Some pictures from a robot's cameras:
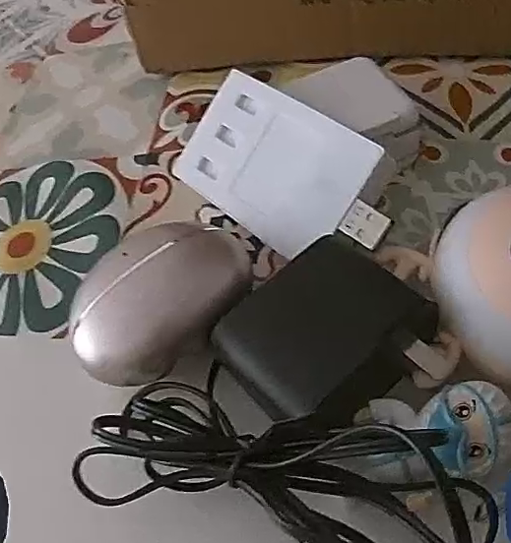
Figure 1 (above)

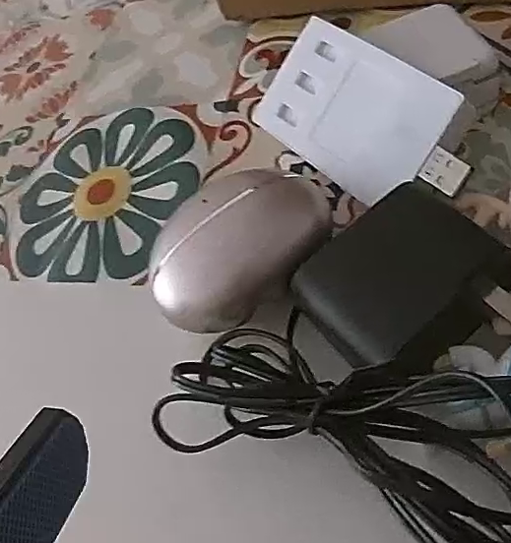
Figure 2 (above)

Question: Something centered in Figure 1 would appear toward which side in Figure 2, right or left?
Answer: right

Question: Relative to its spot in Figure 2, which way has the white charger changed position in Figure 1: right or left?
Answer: left

